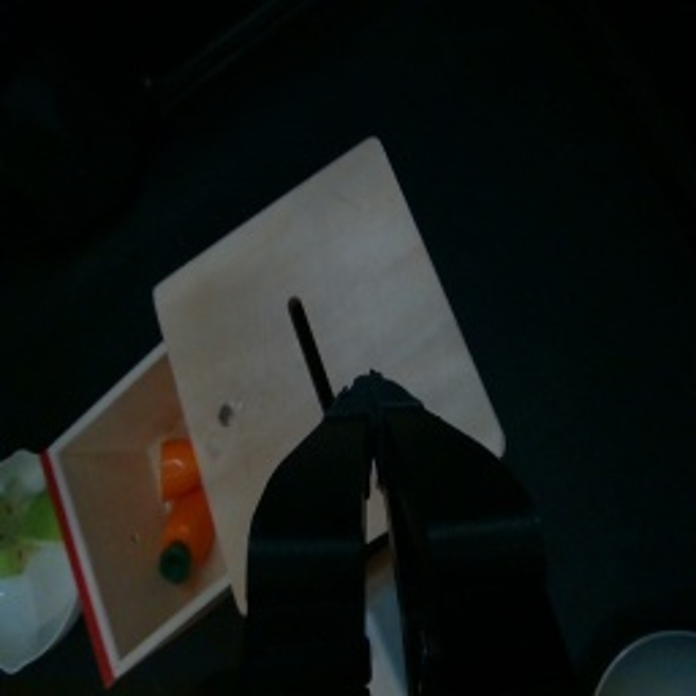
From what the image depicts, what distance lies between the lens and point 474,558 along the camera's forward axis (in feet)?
0.232

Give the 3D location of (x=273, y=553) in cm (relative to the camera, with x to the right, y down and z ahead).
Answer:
(-1.2, 2.6, 7.1)

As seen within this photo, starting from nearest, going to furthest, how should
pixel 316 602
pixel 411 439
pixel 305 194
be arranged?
pixel 316 602
pixel 411 439
pixel 305 194

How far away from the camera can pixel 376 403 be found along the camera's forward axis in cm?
12.0

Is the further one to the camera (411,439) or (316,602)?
(411,439)

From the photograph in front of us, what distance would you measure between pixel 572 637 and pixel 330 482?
25.8cm

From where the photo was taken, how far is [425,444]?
0.095 metres

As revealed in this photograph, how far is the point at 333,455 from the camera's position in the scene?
93 mm

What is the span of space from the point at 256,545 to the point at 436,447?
42mm

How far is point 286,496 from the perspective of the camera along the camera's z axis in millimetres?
80

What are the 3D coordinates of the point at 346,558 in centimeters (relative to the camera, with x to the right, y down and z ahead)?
(0.0, 2.6, 7.1)

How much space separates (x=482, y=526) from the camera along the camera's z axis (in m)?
0.072

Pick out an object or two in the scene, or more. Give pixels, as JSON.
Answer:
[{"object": "wooden box", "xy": [300, 275]}]

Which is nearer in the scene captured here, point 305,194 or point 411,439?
point 411,439

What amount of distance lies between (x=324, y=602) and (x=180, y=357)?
5.33 inches

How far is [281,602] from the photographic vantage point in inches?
2.79

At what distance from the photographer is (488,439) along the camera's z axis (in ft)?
0.526
